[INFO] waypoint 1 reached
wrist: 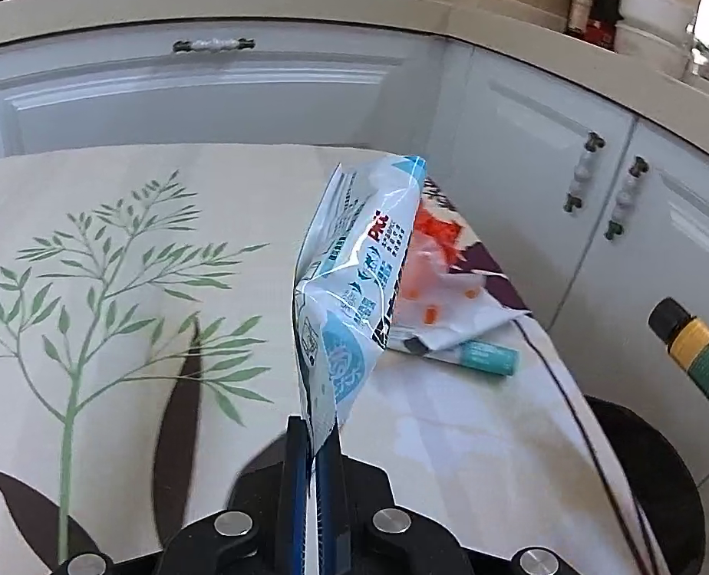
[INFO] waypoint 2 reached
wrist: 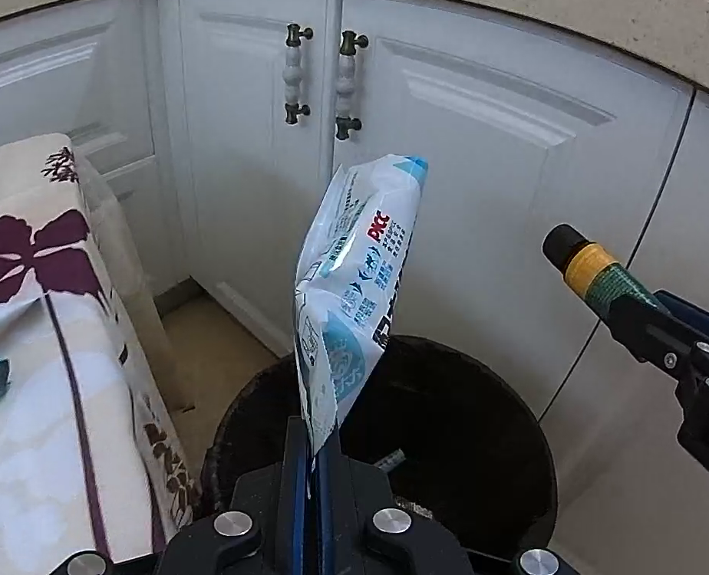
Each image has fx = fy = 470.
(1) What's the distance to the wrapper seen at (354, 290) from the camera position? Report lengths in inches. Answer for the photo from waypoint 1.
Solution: 5.4 inches
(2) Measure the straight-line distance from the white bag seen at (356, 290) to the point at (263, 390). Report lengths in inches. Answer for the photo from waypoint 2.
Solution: 10.9 inches
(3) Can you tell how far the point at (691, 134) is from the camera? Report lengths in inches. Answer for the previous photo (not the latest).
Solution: 16.2 inches
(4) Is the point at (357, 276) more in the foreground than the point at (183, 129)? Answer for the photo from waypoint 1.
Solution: yes
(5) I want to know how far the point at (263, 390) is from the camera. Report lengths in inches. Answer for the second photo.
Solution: 15.4 inches
